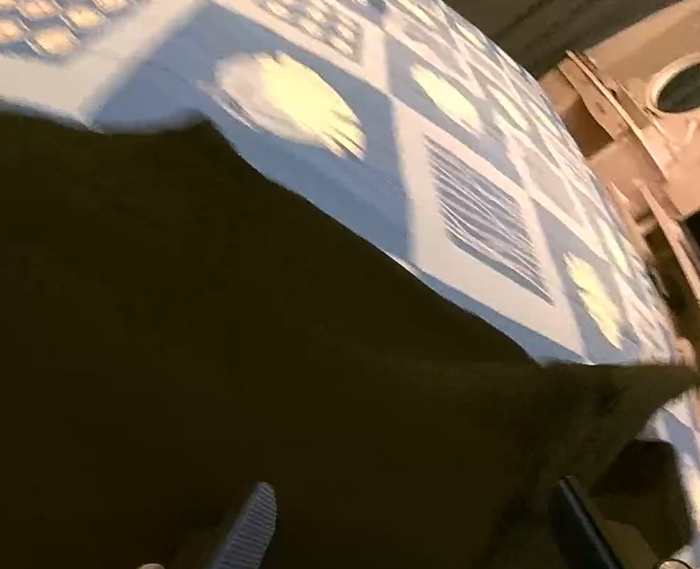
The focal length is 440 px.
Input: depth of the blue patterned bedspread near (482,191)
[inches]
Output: 17.0 inches
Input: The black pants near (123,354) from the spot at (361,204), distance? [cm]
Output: 18.5 centimetres
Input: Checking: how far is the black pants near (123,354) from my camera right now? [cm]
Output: 13.5 centimetres
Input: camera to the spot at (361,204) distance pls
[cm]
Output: 28.3 centimetres
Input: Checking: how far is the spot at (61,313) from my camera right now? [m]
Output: 0.128 metres
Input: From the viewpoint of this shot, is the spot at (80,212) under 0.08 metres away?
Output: no
